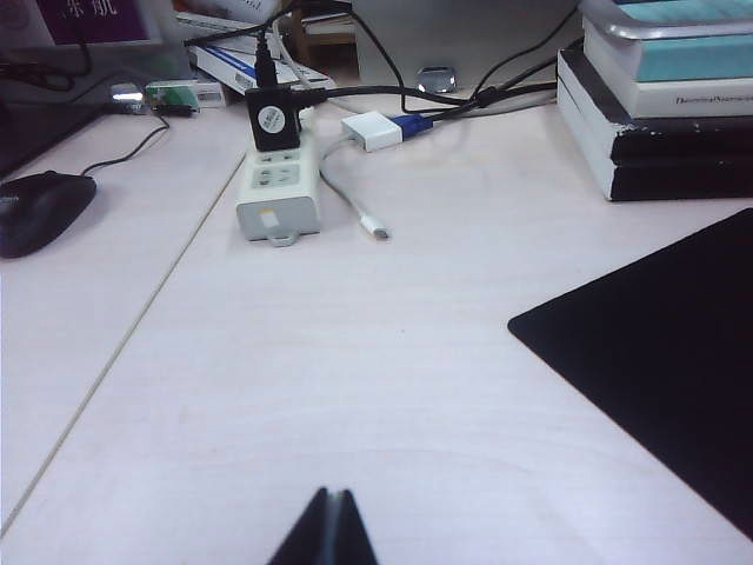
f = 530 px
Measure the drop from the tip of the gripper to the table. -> I'd estimate 4.7 inches.
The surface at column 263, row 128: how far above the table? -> It's 2.2 inches up.
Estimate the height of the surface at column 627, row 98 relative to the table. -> It's 2.2 inches up.
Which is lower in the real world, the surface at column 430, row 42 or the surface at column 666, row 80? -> The surface at column 430, row 42 is lower.
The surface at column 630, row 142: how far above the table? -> Its height is 1.6 inches.
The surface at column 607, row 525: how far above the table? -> Its height is 0.0 inches.
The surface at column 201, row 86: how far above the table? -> Its height is 1.0 inches.
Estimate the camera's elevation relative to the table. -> It's 8.1 inches up.
